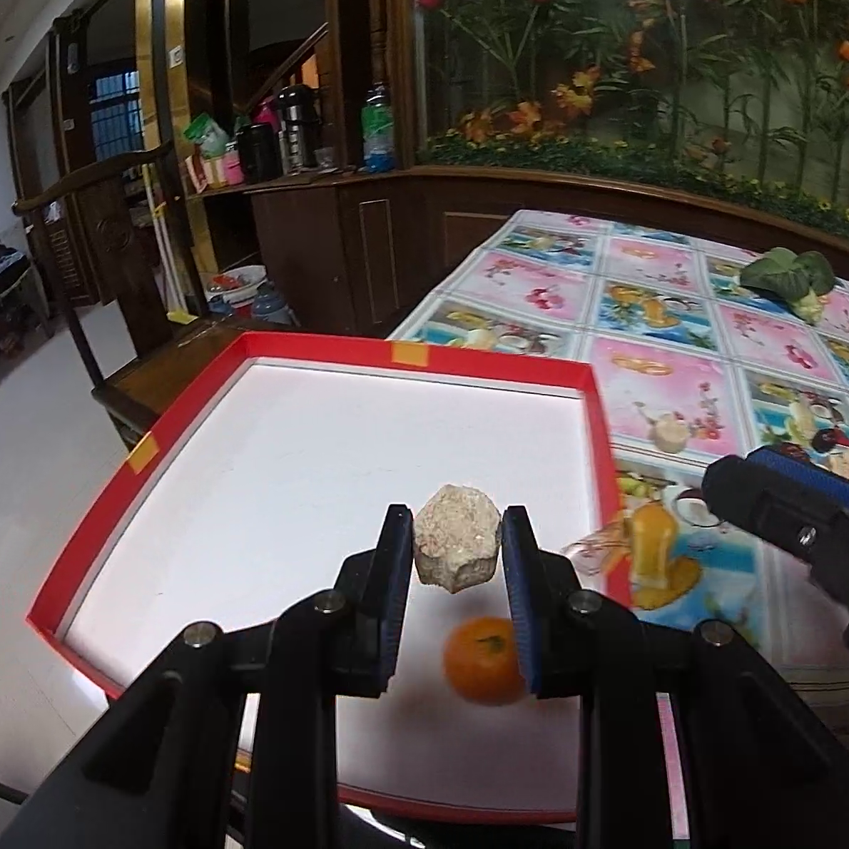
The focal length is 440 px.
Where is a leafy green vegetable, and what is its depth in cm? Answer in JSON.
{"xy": [791, 277], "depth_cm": 42.6}
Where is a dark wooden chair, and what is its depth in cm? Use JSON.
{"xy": [128, 262], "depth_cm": 78.2}
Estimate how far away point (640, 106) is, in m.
1.046
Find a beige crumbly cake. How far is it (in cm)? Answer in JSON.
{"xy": [457, 546], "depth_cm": 10.8}
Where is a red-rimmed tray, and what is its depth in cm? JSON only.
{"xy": [319, 364], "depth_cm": 31.4}
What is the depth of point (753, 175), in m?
1.030
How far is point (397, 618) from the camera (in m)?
0.084
